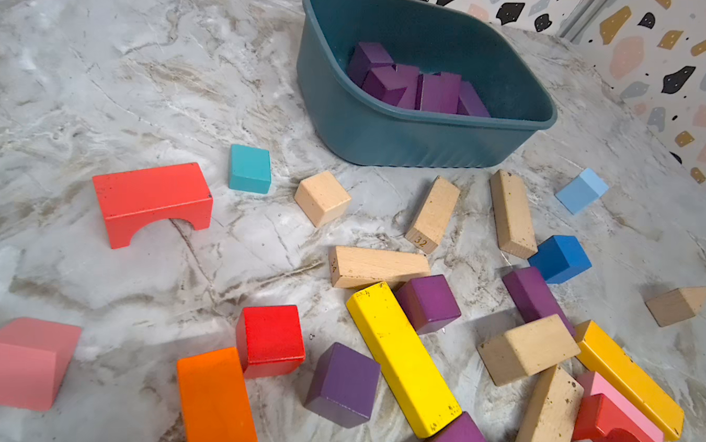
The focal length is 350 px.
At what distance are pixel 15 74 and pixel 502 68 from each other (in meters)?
0.430

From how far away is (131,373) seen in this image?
155 millimetres

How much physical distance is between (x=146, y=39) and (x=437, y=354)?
13.01 inches

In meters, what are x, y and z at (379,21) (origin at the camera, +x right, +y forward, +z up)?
(0.023, 0.386, 0.184)

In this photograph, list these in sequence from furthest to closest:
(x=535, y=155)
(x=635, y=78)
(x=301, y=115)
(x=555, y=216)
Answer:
(x=635, y=78), (x=535, y=155), (x=555, y=216), (x=301, y=115)

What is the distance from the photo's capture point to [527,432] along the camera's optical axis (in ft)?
0.754

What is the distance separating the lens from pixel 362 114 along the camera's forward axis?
0.885 ft

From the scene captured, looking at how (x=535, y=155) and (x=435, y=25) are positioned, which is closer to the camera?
(x=435, y=25)

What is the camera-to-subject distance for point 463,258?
1.005 feet

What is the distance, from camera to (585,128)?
57.8 centimetres

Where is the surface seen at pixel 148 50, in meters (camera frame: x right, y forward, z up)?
(-0.171, 0.289, 0.131)

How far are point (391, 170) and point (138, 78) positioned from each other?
218mm

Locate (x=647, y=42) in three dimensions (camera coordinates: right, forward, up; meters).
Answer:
(0.475, 0.692, 0.268)

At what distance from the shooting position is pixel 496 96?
1.371 ft

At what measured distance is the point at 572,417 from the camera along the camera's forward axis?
0.244 meters

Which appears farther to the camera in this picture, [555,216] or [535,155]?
[535,155]

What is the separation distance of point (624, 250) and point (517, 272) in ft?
0.650

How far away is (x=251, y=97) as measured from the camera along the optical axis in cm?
30.9

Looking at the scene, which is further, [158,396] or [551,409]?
[551,409]

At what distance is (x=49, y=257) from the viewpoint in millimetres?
168

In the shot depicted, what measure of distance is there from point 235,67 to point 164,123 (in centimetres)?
9.9

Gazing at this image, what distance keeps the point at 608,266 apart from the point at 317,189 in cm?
32.0

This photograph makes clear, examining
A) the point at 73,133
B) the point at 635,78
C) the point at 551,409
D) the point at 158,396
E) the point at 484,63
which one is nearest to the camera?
the point at 158,396
